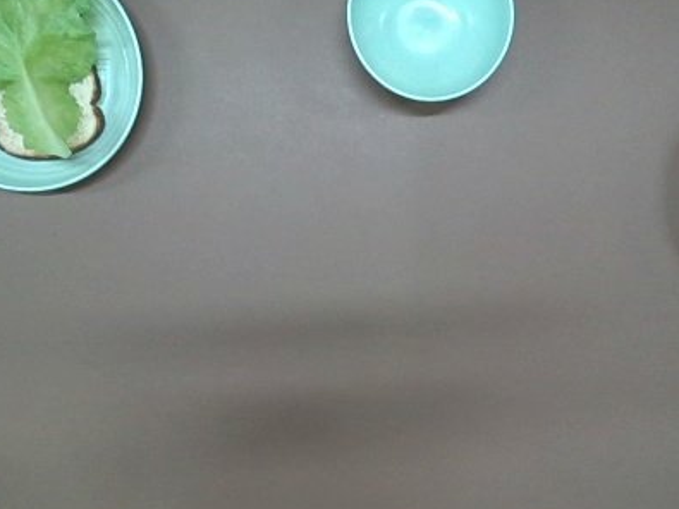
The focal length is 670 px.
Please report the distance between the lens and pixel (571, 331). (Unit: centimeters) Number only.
61.7

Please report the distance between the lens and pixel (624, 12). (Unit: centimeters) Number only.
59.0

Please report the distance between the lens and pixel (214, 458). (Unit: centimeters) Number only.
62.5

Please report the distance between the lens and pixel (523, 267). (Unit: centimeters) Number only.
61.0

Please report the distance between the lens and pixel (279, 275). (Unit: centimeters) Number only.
60.9

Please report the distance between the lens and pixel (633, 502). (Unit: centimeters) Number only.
63.3

